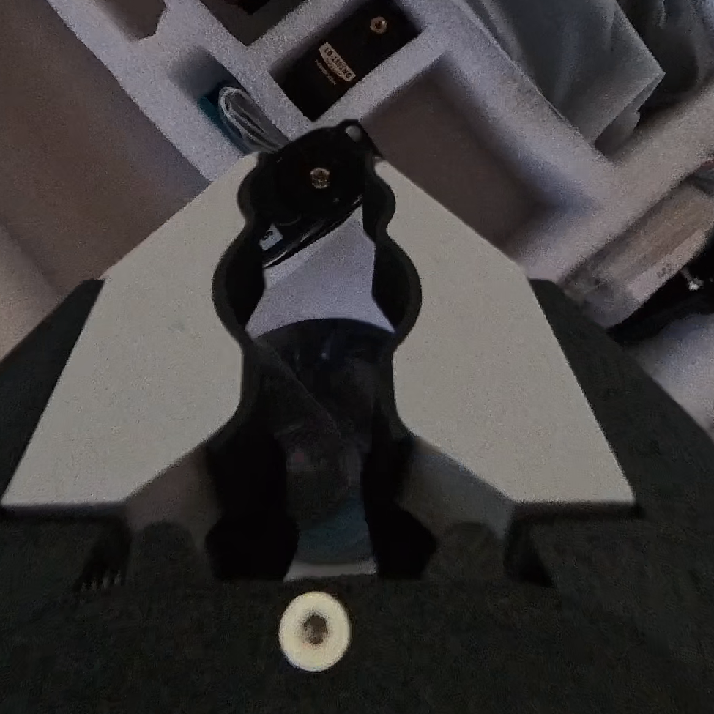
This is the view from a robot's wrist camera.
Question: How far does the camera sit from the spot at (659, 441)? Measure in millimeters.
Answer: About 76 mm

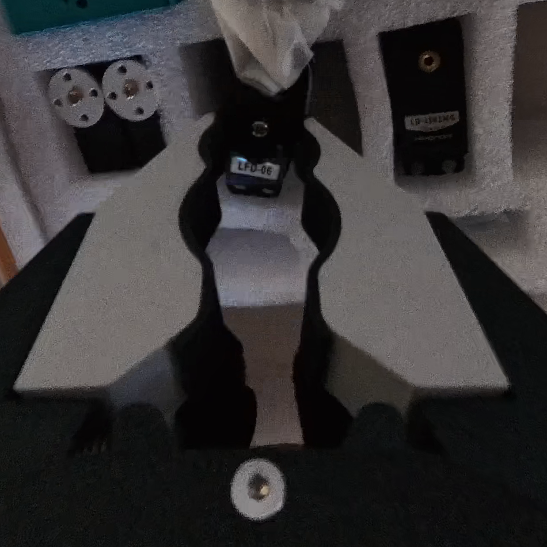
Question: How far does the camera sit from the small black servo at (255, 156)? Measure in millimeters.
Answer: About 137 mm

